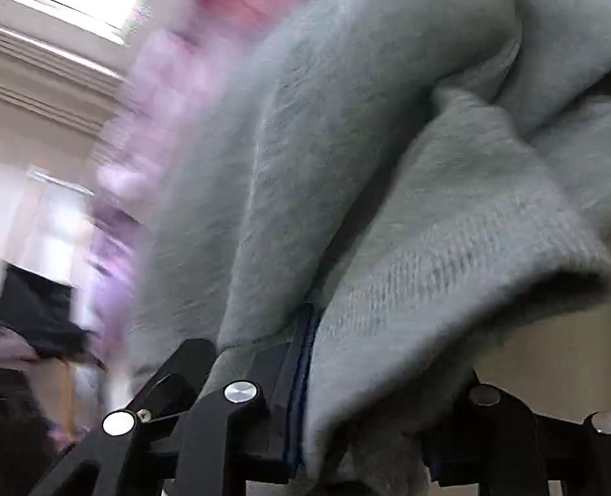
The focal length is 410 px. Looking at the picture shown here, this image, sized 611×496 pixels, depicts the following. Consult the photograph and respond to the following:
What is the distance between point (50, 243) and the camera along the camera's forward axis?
2.493 m

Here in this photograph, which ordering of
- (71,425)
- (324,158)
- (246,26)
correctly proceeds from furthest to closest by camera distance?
(71,425) → (246,26) → (324,158)

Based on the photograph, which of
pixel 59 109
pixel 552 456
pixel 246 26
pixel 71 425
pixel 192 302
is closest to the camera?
pixel 552 456

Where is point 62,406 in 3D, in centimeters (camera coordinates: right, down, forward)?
(-121.5, 79.2, 162.3)

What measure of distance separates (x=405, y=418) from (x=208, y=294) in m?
0.087

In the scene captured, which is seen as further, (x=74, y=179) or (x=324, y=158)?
(x=74, y=179)

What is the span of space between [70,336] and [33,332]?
21.4cm

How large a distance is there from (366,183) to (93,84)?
3.389 m

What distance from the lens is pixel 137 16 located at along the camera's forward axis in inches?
99.53

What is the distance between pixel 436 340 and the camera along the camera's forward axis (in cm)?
6.6

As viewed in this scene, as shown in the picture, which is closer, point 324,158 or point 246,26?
point 324,158

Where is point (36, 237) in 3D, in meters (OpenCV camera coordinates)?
(-1.938, -0.033, 2.438)

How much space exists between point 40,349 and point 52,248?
101.0 cm

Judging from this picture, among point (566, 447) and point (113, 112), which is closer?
point (566, 447)

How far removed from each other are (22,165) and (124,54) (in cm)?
127.5

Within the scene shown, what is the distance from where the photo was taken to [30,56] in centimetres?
236.6

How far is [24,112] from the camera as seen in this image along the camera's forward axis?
2.683m

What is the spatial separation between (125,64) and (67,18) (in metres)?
0.659

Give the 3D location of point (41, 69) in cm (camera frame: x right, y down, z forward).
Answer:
(-214.6, -132.5, 248.0)

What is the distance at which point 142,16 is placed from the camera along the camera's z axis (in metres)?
2.542

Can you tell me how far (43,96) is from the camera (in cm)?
264.5

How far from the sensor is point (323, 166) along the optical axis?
101 mm

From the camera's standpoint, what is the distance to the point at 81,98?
109.43 inches
